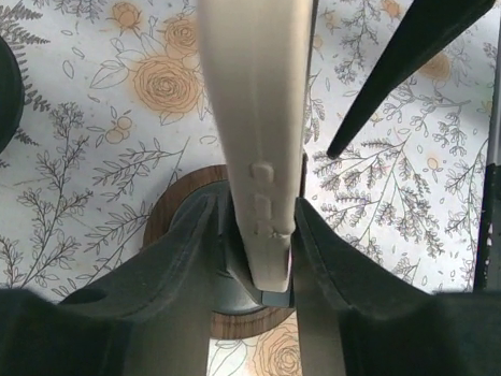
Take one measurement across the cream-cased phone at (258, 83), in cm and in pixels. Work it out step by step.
Physical size ~ 1.4 cm
Edge pixels: (206, 78), (305, 88)
Size in pixels = sqrt((305 - 206)**2 + (88 - 78)**2) = 100 px
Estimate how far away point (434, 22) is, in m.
0.113
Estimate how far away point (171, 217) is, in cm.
25.1
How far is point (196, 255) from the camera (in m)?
0.101
